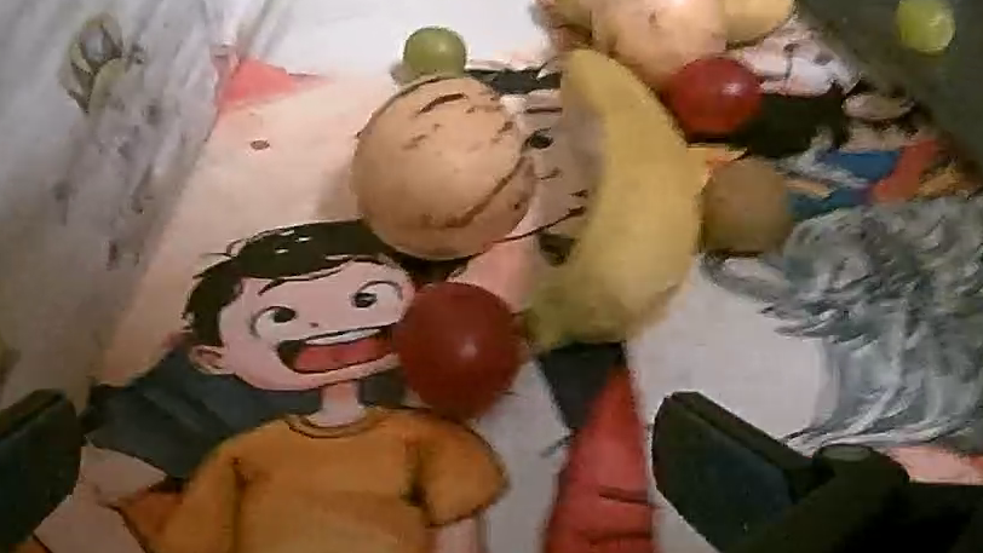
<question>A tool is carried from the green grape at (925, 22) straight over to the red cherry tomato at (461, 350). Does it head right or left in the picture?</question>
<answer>left</answer>
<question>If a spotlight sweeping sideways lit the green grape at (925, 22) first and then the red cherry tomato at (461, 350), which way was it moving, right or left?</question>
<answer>left</answer>
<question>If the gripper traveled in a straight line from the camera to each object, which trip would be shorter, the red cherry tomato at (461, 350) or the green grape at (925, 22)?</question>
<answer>the red cherry tomato</answer>
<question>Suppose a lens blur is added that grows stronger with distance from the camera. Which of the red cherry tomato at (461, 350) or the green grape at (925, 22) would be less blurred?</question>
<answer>the red cherry tomato</answer>
